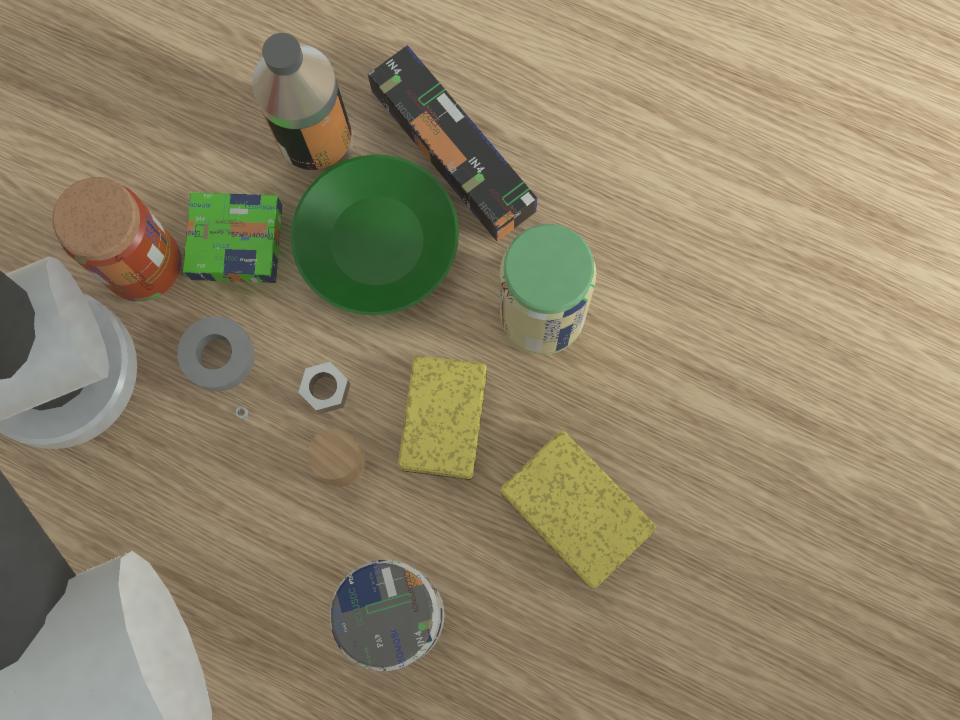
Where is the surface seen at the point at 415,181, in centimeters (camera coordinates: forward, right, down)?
(106.2, -5.8, -16.2)

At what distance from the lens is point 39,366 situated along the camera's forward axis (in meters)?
0.902

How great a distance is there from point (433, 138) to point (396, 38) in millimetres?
129

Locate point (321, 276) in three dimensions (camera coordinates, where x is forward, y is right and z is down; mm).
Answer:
(1046, -141, -75)

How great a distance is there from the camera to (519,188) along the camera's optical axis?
40.81 inches

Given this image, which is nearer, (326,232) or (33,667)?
(33,667)

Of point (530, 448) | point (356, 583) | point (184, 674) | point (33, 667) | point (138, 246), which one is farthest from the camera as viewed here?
point (530, 448)

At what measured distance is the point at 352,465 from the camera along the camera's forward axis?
972mm

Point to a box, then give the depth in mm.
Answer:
(452,143), 1047 mm

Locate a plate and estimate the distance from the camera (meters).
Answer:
(374, 234), 1.066 meters

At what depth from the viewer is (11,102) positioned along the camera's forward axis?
3.622 feet

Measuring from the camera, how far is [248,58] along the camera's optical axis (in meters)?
1.109

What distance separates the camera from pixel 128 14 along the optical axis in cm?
112.1

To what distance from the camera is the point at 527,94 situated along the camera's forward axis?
1096 millimetres

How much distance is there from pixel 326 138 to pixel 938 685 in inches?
27.30

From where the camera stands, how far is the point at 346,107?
109.7 centimetres

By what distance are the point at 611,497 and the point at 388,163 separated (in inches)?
14.17

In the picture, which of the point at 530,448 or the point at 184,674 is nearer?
the point at 184,674

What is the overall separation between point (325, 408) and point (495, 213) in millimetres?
227
